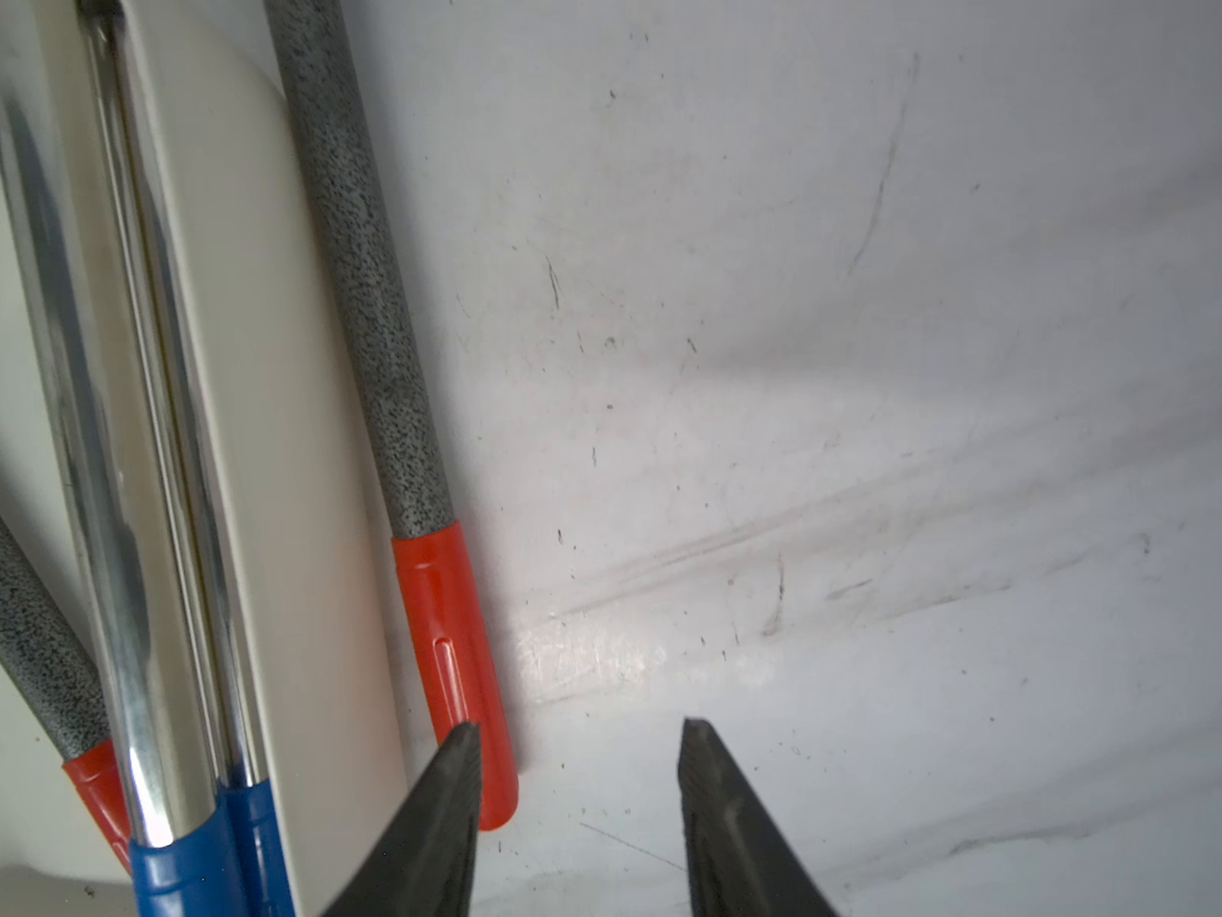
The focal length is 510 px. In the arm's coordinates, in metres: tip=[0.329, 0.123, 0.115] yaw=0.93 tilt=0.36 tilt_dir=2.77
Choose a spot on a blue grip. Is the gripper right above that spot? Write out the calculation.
Blue grip: at (202, 864)
Spot straight below the gripper: (612, 571)
Error right in the image ~ -0.123 m
Error up in the image ~ -0.073 m
Image right, in the arm's axes = (cos(yaw), sin(yaw)) = (cos(0.93), sin(0.93)) = (0.598, 0.802)
Image up, in the arm's axes = (-sin(yaw), cos(yaw)) = (-0.802, 0.598)
Move = error right * image right + error up * image up = -0.123 * (0.598, 0.802) + (-0.073) * (-0.802, 0.598) = (-0.015, -0.142) m
New position = tip + move = (0.329, 0.123) + (-0.015, -0.142) = (0.314, -0.019) m
Distance to move = sqrt((-0.015)**2 + (-0.142)**2) = 0.143 m
Lined up (within 0.02 m)? 0.143 >= 0.02, so no
